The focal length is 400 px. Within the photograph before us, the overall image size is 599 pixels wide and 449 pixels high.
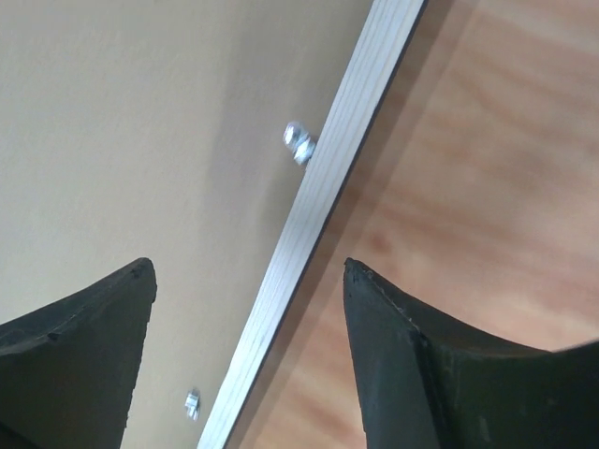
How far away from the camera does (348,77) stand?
15.4 cm

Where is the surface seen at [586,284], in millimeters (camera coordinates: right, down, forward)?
(110, 23, 165)

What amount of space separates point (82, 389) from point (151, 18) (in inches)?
6.36

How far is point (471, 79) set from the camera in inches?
5.96

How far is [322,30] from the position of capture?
0.16 meters

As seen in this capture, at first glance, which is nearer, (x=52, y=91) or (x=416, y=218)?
(x=416, y=218)

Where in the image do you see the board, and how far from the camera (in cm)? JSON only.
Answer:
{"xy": [101, 140], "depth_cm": 20.6}

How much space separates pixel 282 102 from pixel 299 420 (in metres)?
0.18

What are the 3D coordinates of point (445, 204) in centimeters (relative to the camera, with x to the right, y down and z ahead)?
(5.9, -0.8, 17.0)

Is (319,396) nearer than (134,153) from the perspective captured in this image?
No

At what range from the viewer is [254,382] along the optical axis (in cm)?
23.0

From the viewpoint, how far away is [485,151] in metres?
0.16

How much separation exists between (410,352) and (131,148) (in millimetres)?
176

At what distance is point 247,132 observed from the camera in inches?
7.21

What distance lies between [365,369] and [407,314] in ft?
0.10

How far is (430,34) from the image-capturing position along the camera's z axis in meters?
0.15

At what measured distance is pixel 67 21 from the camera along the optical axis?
0.618ft

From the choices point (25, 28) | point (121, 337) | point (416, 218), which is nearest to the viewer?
point (121, 337)
